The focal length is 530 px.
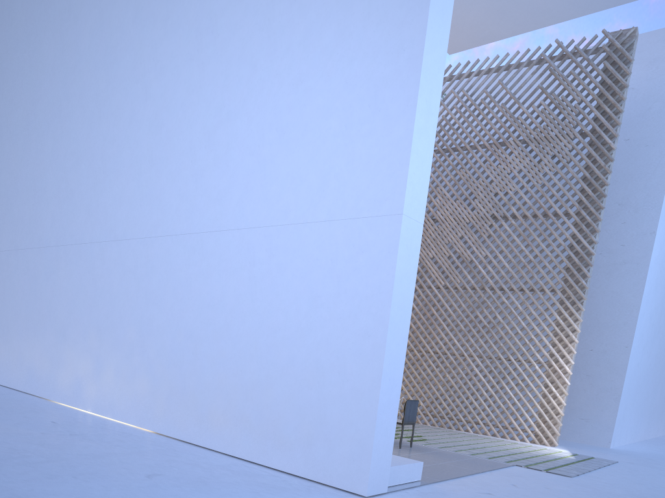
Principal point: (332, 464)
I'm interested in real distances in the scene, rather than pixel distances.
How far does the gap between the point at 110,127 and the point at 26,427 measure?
2.36 meters

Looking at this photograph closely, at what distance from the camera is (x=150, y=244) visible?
3.81m

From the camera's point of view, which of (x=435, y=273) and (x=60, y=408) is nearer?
(x=60, y=408)

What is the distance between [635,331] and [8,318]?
693 cm

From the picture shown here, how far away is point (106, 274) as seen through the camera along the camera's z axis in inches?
166

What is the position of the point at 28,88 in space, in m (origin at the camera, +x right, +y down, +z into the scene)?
(-2.75, -3.39, 4.83)

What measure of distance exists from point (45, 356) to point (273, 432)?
10.2 ft

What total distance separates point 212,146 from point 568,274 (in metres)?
4.08

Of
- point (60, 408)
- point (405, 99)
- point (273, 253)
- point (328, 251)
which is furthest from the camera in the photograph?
point (60, 408)

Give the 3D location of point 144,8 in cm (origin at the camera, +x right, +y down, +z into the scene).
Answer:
(-128, -311, 364)

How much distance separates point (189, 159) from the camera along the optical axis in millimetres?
3463

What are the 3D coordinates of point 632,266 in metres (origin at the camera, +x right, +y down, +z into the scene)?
(3.48, -2.29, 6.20)

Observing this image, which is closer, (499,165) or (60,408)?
(60,408)

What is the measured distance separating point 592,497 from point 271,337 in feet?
7.47

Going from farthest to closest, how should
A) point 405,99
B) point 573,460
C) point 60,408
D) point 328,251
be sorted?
point 573,460 → point 60,408 → point 328,251 → point 405,99

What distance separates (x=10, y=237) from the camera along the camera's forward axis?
5324 millimetres

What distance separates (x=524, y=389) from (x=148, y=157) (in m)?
4.36

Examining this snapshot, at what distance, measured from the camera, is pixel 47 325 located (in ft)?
16.3

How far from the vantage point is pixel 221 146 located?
326 centimetres

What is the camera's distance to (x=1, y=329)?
5.65 meters

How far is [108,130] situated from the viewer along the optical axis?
4041mm

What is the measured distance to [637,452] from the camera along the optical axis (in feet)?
20.8

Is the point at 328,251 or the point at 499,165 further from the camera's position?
the point at 499,165
